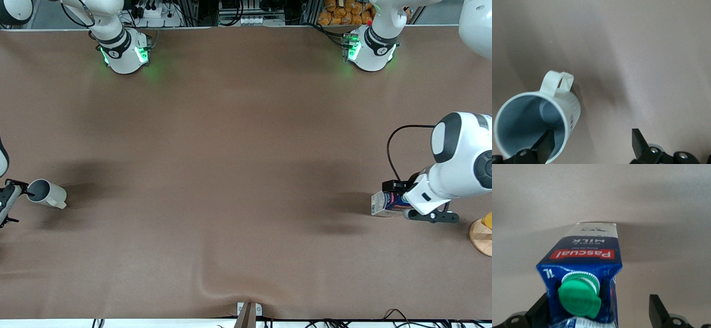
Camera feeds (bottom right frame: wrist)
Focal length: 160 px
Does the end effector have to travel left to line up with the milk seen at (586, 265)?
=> yep
